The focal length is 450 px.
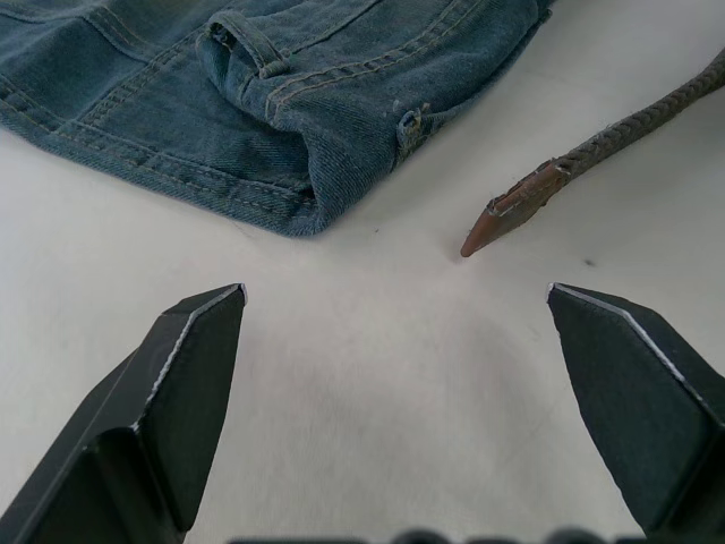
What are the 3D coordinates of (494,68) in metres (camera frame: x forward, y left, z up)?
(0.195, -0.059, 0.089)

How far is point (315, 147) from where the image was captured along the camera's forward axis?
0.494 feet

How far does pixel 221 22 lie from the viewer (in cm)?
17.7

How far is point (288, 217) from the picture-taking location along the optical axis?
0.15 m

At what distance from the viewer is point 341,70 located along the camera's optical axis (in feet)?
0.57

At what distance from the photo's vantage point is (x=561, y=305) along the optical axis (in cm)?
9.9

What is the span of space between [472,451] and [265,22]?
18.5 cm

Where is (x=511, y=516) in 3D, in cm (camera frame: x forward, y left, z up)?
(10.0, -3.4, -5.6)

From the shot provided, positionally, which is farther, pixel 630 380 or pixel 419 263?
pixel 419 263

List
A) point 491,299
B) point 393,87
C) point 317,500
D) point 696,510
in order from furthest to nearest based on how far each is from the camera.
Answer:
1. point 393,87
2. point 491,299
3. point 317,500
4. point 696,510

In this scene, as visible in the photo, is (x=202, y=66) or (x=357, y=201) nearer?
(x=357, y=201)

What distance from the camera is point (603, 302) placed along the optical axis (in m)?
0.08

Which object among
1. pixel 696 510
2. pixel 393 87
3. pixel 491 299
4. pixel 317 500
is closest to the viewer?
pixel 696 510

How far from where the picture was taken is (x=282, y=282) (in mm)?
140

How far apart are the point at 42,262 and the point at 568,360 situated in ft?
0.54

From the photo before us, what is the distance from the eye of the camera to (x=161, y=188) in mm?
167

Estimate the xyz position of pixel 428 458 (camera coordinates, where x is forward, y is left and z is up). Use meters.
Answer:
(0.109, -0.016, -0.047)

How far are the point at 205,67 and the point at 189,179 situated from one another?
0.195ft

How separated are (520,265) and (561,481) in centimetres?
6.3

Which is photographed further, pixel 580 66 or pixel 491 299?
pixel 580 66

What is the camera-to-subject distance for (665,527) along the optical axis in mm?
65

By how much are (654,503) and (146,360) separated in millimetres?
80

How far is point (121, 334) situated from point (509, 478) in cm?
11.4
